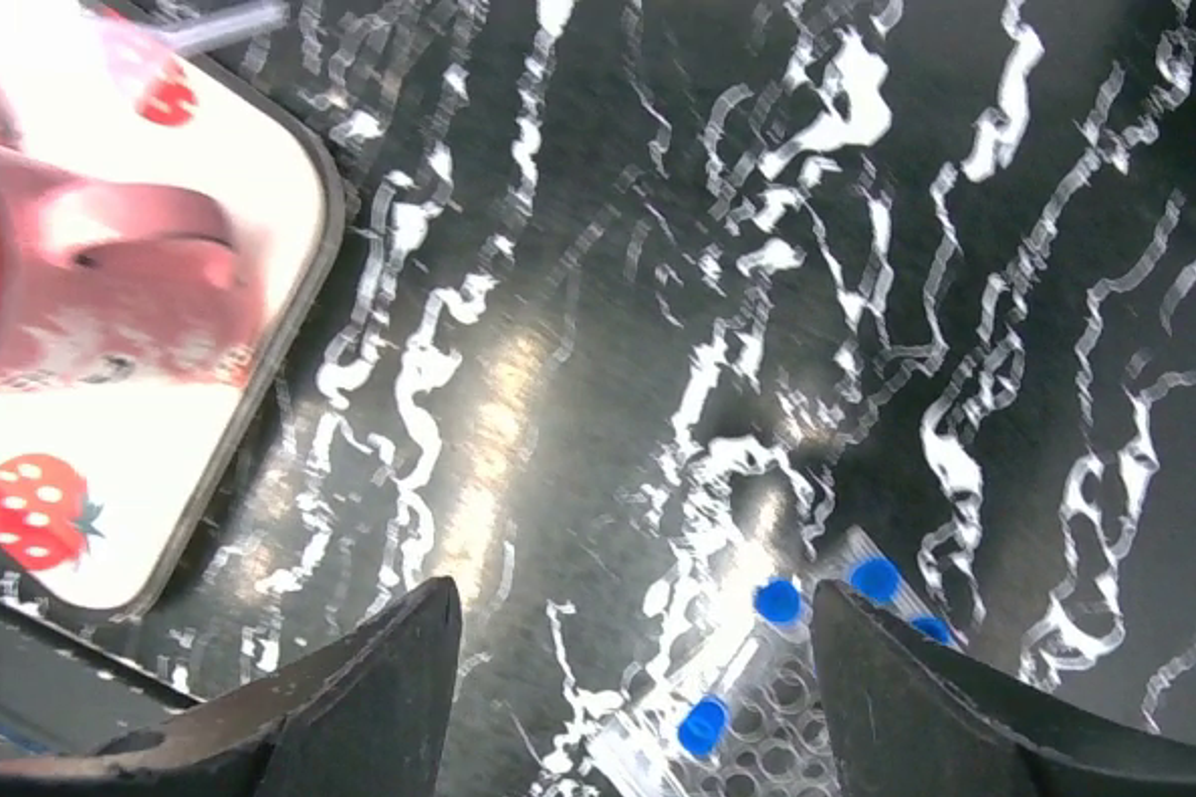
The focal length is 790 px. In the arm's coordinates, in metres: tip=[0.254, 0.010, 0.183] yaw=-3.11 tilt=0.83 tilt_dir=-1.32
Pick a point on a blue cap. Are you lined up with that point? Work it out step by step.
Blue cap: pixel (704, 725)
Where the gripper would land if it went straight down: (742, 513)
Gap right in the picture ≈ -0.001 m
Gap up in the picture ≈ -0.056 m
Picture right, in the arm's axes = (cos(yaw), sin(yaw)) = (cos(-3.11), sin(-3.11)) = (-1.000, -0.032)
Picture up, in the arm's axes = (-sin(yaw), cos(yaw)) = (0.032, -1.000)
Move = gap right × picture right + gap up × picture up = -0.001 × (-1.000, -0.032) + (-0.056) × (0.032, -1.000) = (-0.001, 0.056) m
New position = tip + move = (0.254, 0.010) + (-0.001, 0.056) = (0.253, 0.066) m
Length of the move = √((-0.001)² + 0.056²) = 0.056 m
Lined up (within 0.02 m)? 0.056 ≥ 0.02, so no
